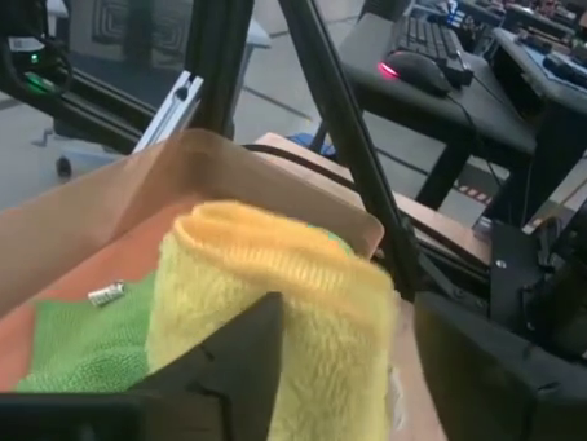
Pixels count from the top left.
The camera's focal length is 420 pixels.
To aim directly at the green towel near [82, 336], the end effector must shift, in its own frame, down.
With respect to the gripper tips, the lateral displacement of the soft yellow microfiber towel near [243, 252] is 2.9 cm to the left.
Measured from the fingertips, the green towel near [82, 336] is 20.2 cm away.
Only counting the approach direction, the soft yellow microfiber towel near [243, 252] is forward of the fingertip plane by 1.1 cm.
